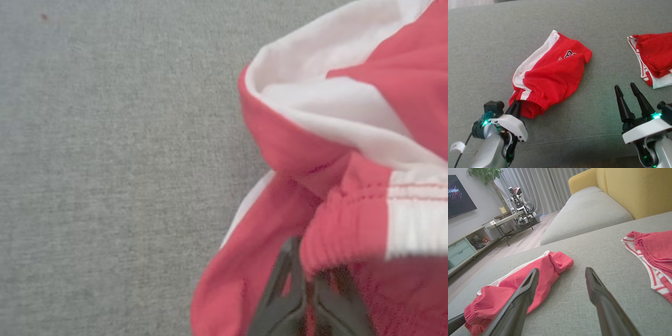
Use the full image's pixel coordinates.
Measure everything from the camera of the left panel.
Camera-to-point at (x=56, y=215) range?
(A) 12.9 cm
(B) 19.7 cm
(A)
Give me the range from the camera to the point at (x=225, y=136).
(A) 15.2 cm
(B) 8.8 cm
(A)
Could you work out the distance between the point at (x=284, y=322) and the point at (x=447, y=19)?
(A) 18.2 cm
(B) 25.9 cm
(C) 12.7 cm
(D) 8.9 cm
(A)
Could you estimate how far the point at (x=284, y=322) is from the camera?
(A) 6.8 cm
(B) 4.7 cm
(C) 3.3 cm
(D) 2.3 cm
(A)
I want to know how far the point at (x=48, y=330) is from the camera.
(A) 2.6 cm
(B) 5.3 cm
(C) 1.3 cm
(D) 10.7 cm
(D)
Checking: how far is the point at (x=447, y=19) from my camera right now?
(A) 17.3 cm
(B) 30.4 cm
(A)
what's the gap in depth from the point at (x=73, y=77) to the point at (x=182, y=28)
(A) 5.6 cm
(B) 3.0 cm
(B)
